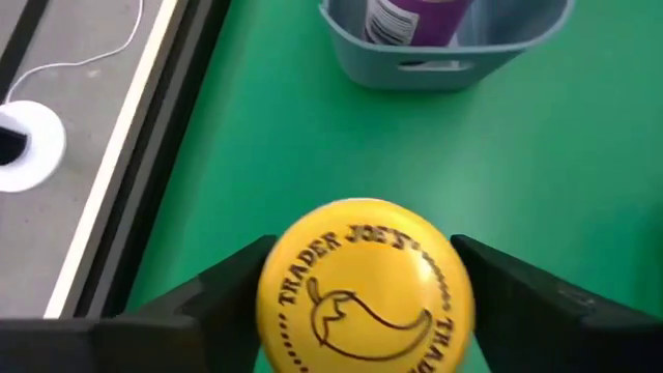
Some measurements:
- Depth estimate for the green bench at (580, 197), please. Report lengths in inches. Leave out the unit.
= 7.2
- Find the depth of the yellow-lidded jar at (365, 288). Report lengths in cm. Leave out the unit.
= 7.0
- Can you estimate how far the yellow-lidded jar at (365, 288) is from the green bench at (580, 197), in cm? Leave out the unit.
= 17.2
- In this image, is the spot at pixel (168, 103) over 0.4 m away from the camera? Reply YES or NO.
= NO
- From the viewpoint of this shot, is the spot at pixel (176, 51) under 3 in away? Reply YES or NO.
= NO
